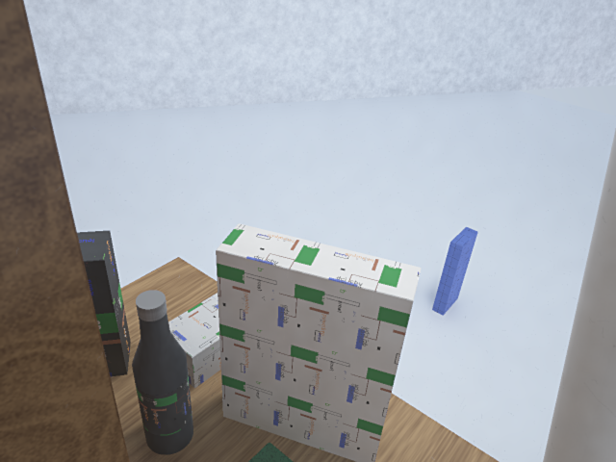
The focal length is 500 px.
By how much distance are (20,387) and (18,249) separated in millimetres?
80

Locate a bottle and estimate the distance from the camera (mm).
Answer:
(161, 378), 554 mm

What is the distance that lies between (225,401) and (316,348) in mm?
183

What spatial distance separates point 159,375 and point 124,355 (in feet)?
0.618

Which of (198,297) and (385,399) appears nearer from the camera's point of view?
(385,399)

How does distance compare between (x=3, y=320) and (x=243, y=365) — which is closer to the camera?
(x=3, y=320)

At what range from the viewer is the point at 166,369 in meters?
0.554

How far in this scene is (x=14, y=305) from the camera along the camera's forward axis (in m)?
0.233

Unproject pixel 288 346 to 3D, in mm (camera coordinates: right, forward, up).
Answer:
(-22, 567, -130)

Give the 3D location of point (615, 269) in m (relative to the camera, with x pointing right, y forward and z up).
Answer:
(0.142, 0.233, -0.018)

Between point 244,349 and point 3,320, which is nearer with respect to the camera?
point 3,320

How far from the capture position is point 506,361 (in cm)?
178.8

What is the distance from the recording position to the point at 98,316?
65.7cm

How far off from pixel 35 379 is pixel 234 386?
0.400 metres

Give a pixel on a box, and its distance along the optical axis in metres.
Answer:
[310,338], 0.549 metres

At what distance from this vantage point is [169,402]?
57.8 centimetres

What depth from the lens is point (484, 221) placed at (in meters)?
2.570

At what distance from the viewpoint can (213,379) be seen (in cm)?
73.0

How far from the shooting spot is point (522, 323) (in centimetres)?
195.6
